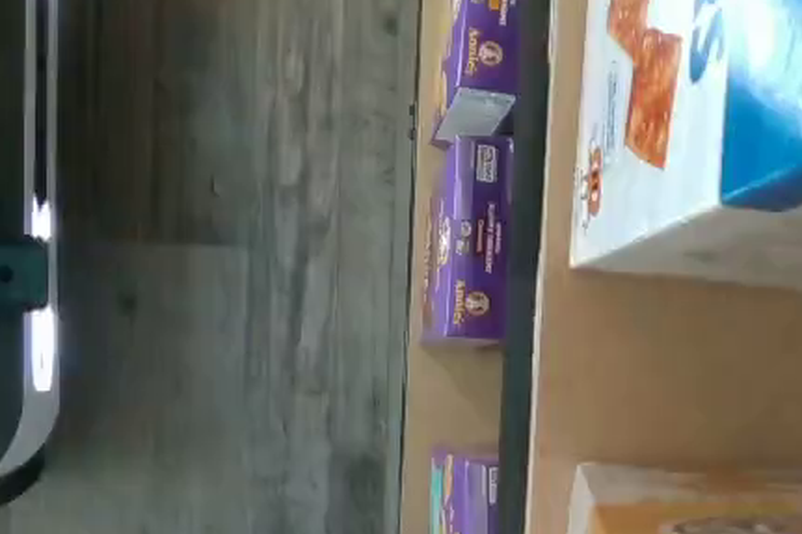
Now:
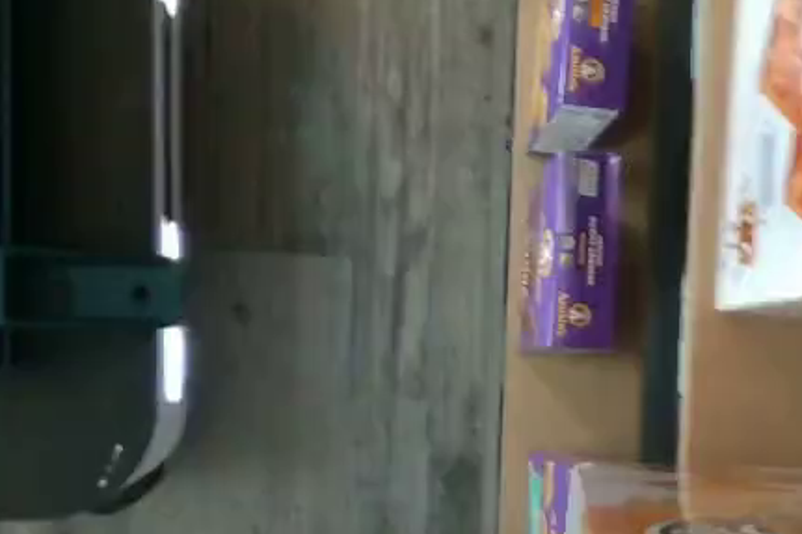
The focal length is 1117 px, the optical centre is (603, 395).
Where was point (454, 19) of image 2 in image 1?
[358, 6]
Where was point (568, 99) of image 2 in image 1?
[465, 82]
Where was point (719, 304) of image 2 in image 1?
[572, 262]
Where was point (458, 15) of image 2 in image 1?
[363, 3]
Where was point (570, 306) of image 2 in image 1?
[467, 294]
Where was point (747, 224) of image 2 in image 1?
[595, 171]
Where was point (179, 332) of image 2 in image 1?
[50, 318]
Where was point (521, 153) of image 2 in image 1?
[425, 143]
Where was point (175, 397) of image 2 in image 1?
[45, 386]
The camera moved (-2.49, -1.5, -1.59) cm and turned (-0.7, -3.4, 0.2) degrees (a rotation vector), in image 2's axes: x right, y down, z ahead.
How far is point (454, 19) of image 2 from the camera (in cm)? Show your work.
Same point in image 1: (358, 6)
Lens distortion: small
Without the rotation = (358, 6) rotated by (0.7, 3.4, -0.2) degrees = (424, -4)
Disparity in x = 424 - 454 = -30 px
Pixels from centre = 424 - 603 = -179 px
Depth = (focal length * move right - pixels from centre * move ahead) / disparity = (1117 * (-2.49) - (-179) * (-1.59)) / (-30) = (-2781.33 - 284.61) / (-30) = -3065.94 / (-30) = 102.2 cm
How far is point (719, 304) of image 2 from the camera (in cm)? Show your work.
Same point in image 1: (572, 262)
Lens distortion: small
Without the rotation = (572, 262) rotated by (0.7, 3.4, -0.2) degrees = (638, 248)
Disparity in x = 638 - 719 = -81 px
Pixels from centre = 638 - 603 = 35 px
Depth = (focal length * move right - pixels from centre * move ahead) / disparity = (1117 * (-2.49) - 35 * (-1.59)) / (-81) = (-2781.33 - (-55.65)) / (-81) = -2725.68 / (-81) = 33.7 cm
